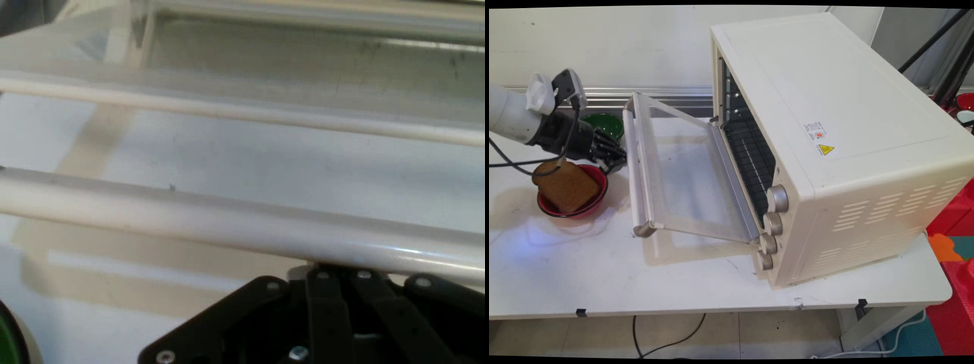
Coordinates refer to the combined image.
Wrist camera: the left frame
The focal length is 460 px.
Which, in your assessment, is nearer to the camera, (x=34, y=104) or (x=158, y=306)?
(x=158, y=306)

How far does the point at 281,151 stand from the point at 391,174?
3.39 inches

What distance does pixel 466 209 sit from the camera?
337 mm

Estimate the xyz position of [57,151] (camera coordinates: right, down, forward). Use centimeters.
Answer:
(-15.3, -2.5, 38.2)

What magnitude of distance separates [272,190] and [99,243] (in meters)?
0.14

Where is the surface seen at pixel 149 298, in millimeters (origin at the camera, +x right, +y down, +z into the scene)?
(-67, 83, 328)

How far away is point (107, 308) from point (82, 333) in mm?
23

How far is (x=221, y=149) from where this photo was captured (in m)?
0.37

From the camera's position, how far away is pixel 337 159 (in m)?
0.36

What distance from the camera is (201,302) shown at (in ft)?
1.06

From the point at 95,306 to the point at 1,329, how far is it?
6.1 cm

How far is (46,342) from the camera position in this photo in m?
0.32

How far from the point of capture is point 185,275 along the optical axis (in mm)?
332

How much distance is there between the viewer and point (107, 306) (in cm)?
32.7

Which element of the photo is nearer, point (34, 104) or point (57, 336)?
point (57, 336)

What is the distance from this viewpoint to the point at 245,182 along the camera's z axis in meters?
0.36

